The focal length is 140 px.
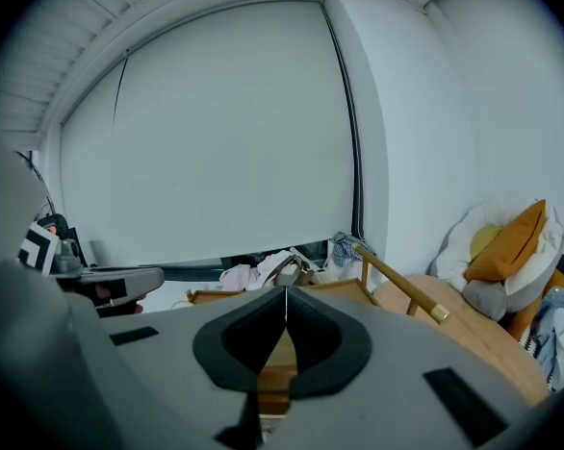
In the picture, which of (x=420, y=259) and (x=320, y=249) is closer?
(x=420, y=259)

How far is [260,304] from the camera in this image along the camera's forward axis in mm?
80

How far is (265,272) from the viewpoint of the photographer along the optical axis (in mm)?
808

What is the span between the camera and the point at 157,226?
2.637 ft

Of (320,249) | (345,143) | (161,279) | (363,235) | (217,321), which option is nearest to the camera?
(217,321)

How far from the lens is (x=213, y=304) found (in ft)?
0.244

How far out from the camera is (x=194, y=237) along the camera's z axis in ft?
2.763

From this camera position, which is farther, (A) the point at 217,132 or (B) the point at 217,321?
(A) the point at 217,132

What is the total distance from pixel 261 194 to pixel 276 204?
0.104 m

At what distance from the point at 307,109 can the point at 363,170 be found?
1.567 ft

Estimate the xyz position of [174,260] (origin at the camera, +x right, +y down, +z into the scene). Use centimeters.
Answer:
(-74.3, 24.8, 87.4)

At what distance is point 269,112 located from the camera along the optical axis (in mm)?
665

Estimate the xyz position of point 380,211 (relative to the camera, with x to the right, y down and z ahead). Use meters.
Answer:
(0.498, -0.067, 0.642)

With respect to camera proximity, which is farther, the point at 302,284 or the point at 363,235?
the point at 363,235

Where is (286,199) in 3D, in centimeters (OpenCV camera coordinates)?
(2.4, -14.7, 82.3)

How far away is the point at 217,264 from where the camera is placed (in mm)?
1156

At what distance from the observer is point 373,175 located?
648mm

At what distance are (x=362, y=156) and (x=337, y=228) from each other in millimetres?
476

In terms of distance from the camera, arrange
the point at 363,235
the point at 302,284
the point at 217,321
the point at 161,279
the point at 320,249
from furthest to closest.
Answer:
the point at 320,249
the point at 363,235
the point at 302,284
the point at 161,279
the point at 217,321

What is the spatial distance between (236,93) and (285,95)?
0.911ft

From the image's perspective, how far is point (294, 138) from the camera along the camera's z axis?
0.717m

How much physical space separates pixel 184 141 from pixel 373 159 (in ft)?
3.438

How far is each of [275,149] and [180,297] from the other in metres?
1.179
